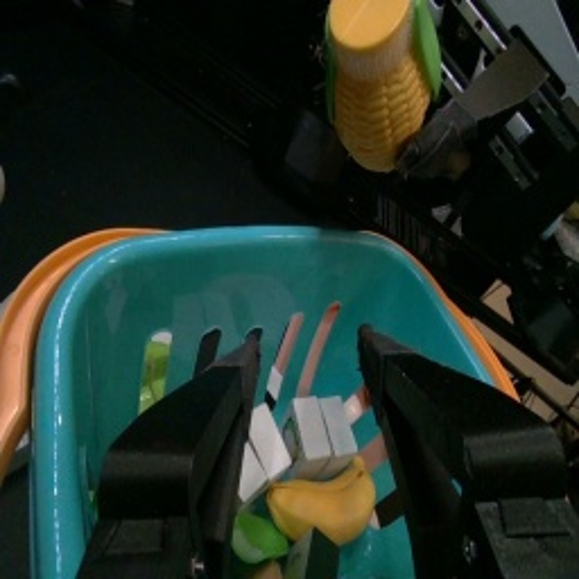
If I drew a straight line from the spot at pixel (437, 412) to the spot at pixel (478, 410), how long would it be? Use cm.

They're about 0.9 centimetres apart.

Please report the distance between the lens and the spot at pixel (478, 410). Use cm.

Close to 8.0 centimetres.

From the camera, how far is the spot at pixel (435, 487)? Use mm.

The camera is 105 millimetres from the spot at pixel (435, 487).

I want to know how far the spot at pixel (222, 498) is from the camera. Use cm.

10.7 centimetres.

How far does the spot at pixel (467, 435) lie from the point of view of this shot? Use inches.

It's roughly 2.9 inches from the lens.

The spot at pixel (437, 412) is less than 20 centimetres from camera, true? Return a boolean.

True

